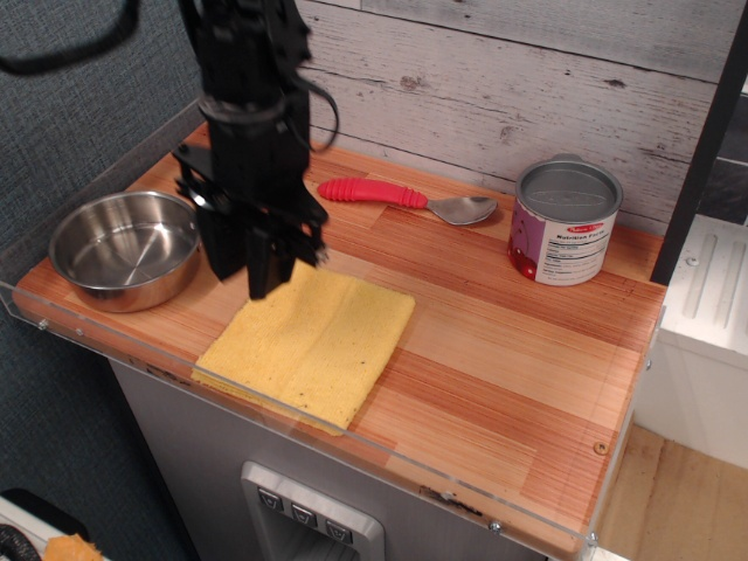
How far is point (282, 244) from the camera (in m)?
0.365
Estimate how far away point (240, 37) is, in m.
0.304
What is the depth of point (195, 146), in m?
0.385
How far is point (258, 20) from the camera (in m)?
0.319
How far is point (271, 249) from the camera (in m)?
0.361
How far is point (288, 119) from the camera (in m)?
0.348
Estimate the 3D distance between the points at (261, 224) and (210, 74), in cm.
7.7
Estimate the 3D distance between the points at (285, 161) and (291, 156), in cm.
0.5
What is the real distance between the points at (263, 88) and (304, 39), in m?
0.034
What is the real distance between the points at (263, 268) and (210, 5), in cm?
12.8
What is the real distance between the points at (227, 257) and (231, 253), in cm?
0.4
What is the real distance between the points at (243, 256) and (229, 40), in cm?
14.1
